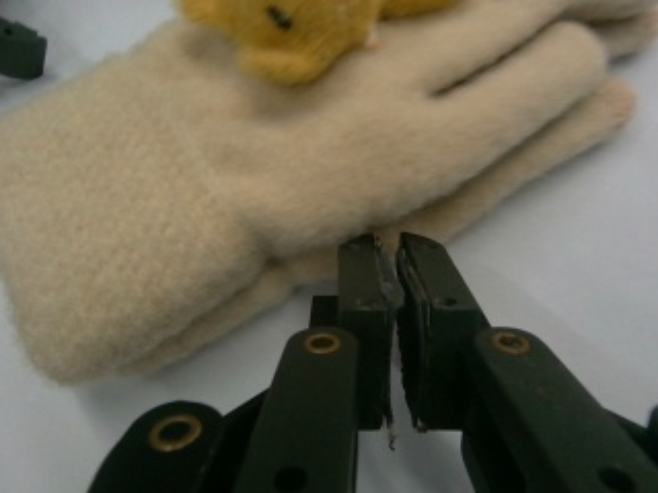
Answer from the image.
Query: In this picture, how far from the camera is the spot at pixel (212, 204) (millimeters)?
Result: 85
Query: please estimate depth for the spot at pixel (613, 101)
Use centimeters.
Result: 11.2
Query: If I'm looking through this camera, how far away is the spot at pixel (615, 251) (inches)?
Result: 4.5
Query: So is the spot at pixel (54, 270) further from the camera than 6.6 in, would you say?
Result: no
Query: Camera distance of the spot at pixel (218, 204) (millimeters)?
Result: 85
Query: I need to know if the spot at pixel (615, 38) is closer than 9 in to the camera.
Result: yes
